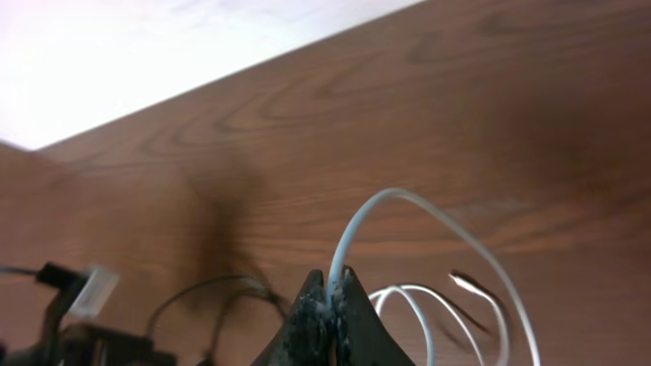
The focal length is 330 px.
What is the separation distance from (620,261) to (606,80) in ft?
0.579

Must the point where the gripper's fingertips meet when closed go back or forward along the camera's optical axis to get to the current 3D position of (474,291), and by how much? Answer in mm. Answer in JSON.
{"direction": "forward", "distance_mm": 215}

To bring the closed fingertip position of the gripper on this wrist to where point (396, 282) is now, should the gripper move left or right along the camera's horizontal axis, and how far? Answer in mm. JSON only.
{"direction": "right", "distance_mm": 78}

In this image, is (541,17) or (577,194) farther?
(541,17)

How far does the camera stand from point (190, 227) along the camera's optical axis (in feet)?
1.684

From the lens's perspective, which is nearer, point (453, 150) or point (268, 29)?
point (453, 150)

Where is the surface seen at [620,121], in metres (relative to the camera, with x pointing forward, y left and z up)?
(0.304, -0.278, 0.056)

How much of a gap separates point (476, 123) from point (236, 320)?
0.374m

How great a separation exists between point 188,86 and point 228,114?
133 mm

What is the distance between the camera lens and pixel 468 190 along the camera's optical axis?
34.4cm

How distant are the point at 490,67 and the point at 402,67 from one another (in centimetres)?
10.8

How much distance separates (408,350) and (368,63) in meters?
0.362

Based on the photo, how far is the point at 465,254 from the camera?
1.065ft

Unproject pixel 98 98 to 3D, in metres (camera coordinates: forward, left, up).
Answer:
(0.677, 0.464, 0.173)

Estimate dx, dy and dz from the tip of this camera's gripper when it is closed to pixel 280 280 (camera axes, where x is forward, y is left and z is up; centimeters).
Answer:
(31.4, 5.2, -8.7)

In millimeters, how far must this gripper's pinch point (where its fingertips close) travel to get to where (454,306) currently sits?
266

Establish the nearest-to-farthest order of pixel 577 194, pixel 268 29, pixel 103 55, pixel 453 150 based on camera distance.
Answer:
pixel 577 194 < pixel 453 150 < pixel 268 29 < pixel 103 55

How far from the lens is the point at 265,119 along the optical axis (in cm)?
52.0

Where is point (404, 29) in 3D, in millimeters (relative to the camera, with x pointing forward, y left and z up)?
(458, -114, 212)

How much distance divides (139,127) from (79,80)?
0.429 ft

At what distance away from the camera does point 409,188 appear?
375mm

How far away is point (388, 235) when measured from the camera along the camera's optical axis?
36.7cm

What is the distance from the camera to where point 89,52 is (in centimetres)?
56.1

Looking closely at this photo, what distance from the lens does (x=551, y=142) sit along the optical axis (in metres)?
0.324

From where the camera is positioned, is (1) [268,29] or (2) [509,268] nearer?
(2) [509,268]

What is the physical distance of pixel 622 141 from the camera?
0.298 metres

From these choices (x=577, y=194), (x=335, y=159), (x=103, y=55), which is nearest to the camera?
(x=577, y=194)
